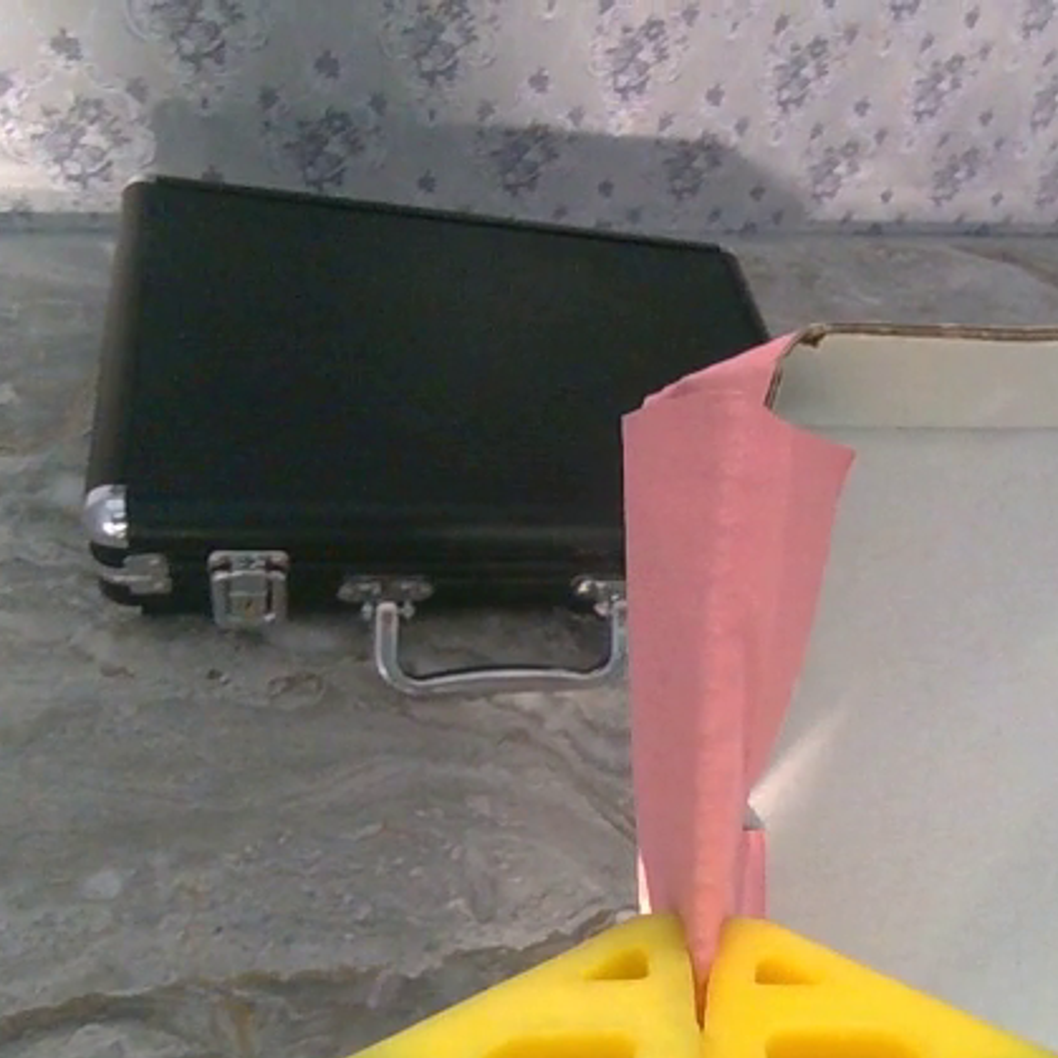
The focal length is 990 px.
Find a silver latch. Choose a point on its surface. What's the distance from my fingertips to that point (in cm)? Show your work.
Where the fingertips would meet: at (695, 980), depth ≈ 9.3 cm
Silver latch: at (246, 579), depth ≈ 35.6 cm
Forward = object depth − fingertip depth = 35.6 − 9.3 = 26.3 cm
Right of the fingertips ≈ -15.8 cm
Down from the fingertips ≈ -4.5 cm
Straight-line distance = √(forward² + right² + down²) = √(26.3² + (-15.8)² + (-4.5)²) = 31.0 cm
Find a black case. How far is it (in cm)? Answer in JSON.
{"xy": [357, 397], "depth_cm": 39.3}
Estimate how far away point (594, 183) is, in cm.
62.6
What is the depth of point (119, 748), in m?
0.349
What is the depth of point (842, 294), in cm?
66.9
